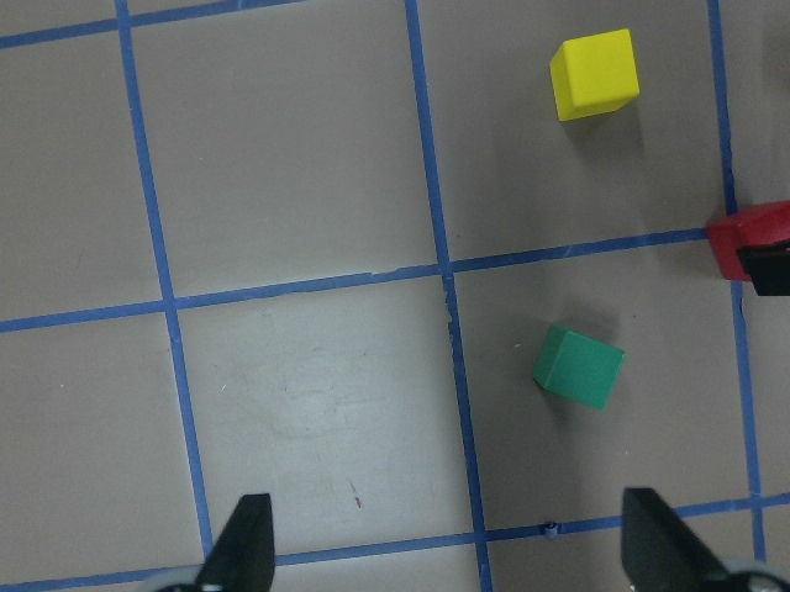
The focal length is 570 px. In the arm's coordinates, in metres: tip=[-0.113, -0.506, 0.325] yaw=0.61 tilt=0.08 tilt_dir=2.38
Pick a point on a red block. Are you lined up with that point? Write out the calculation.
Red block: at (760, 225)
Going straight down, the gripper lands at: (422, 353)
Offset right in the image ≈ 0.253 m
Offset up in the image ≈ 0.097 m
Image right, in the arm's axes = (cos(yaw), sin(yaw)) = (cos(0.61), sin(0.61)) = (0.820, 0.573)
Image up, in the arm's axes = (-sin(yaw), cos(yaw)) = (-0.573, 0.820)
Move = offset right * image right + offset up * image up = 0.253 * (0.820, 0.573) + 0.097 * (-0.573, 0.820) = (0.152, 0.225) m
Goal = tip + move = (-0.113, -0.506) + (0.152, 0.225) = (0.039, -0.281) m
Length of the move = sqrt(0.152^2 + 0.225^2) = 0.272 m
Lined up (within 0.02 m)? 0.272 >= 0.02, so no
